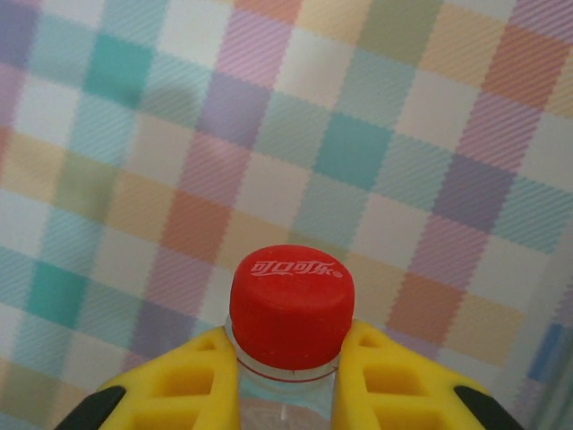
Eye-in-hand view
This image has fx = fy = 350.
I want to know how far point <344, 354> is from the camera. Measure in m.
0.076 m

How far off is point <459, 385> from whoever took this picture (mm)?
63 mm

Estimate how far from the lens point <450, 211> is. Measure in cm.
48.5 cm

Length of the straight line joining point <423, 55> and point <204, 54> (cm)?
29.8 cm

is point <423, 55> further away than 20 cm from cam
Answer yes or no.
yes

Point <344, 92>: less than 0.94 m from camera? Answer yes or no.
yes

